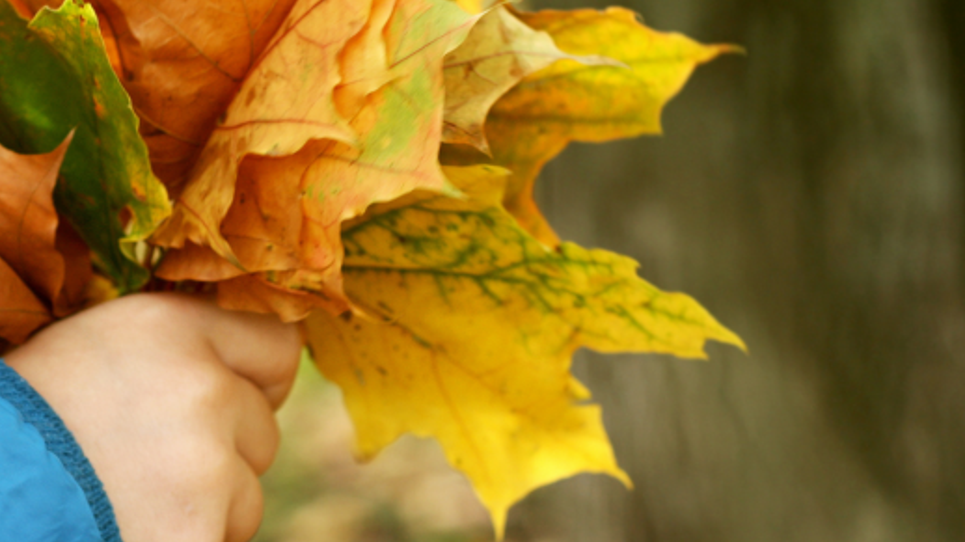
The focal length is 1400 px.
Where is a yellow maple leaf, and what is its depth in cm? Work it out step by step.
Location: (489, 338)
Opposite edges: (310, 315), (738, 341)
Apparent size = sqrt((738 - 310)^2 + (341 - 315)^2) = 429 px
Physical size ≈ 11.0 cm
Depth = focal length * physical size / apparent size = 1400 * 11.0 / 429 = 35.9 cm
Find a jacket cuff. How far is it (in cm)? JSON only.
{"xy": [58, 449], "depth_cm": 32.5}
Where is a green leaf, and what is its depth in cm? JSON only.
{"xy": [13, 69], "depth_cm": 33.3}
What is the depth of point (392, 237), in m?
0.351
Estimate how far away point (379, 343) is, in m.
0.370
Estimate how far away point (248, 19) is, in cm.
32.9
